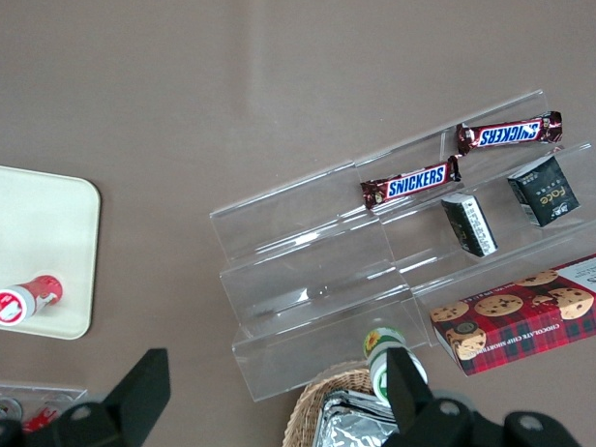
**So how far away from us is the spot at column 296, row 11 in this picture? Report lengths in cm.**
Depth: 54.6 cm.

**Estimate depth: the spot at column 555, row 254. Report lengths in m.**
About 0.543 m.

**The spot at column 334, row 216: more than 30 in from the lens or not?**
Nope

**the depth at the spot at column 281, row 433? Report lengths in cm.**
Roughly 62.8 cm from the viewpoint.

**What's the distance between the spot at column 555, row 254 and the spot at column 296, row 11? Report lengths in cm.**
It comes to 50.6 cm.

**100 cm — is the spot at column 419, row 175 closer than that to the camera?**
Yep

